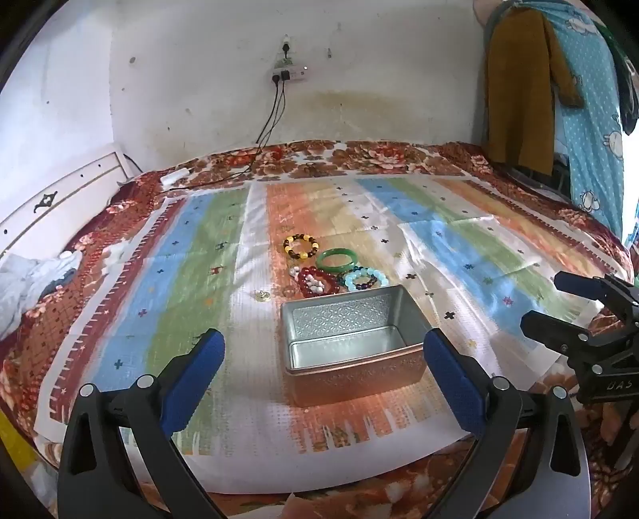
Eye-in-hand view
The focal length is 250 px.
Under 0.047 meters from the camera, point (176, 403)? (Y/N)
N
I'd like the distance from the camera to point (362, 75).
about 0.944 meters
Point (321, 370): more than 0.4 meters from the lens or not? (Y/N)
N
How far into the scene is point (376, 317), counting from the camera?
about 0.295 meters
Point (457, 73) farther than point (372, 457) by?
about 0.770 meters
